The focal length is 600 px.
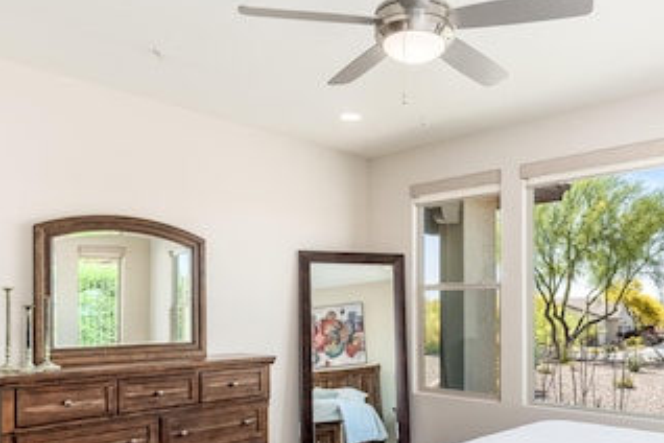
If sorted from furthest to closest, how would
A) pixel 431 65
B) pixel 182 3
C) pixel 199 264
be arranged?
pixel 199 264
pixel 431 65
pixel 182 3

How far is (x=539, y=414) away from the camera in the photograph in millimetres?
3888

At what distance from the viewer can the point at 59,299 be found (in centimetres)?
357

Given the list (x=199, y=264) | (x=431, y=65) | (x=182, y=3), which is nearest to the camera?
(x=182, y=3)

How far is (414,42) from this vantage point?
2188 mm

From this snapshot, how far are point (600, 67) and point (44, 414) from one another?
3.39 m

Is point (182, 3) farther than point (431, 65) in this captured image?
No

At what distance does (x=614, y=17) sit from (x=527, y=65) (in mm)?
608

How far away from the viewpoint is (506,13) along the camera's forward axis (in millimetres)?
2081

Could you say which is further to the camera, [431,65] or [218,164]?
[218,164]

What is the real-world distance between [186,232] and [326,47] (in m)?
1.62

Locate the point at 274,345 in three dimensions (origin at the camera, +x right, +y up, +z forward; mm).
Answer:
(-417, -947, 4533)

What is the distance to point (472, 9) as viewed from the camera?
208 centimetres

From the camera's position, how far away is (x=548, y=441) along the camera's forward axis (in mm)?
2192

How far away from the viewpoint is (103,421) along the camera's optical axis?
3196mm

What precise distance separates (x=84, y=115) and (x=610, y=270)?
11.2 ft

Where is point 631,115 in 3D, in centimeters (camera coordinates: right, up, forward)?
(187, 65, 369)

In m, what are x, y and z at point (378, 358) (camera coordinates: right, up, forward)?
(0.39, -1.10, 4.73)

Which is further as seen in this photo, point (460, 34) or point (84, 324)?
point (84, 324)

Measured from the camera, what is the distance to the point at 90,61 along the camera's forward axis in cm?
354

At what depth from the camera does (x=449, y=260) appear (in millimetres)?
4767

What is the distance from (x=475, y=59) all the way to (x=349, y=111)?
1.86 metres

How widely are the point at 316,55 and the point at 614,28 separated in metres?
1.48
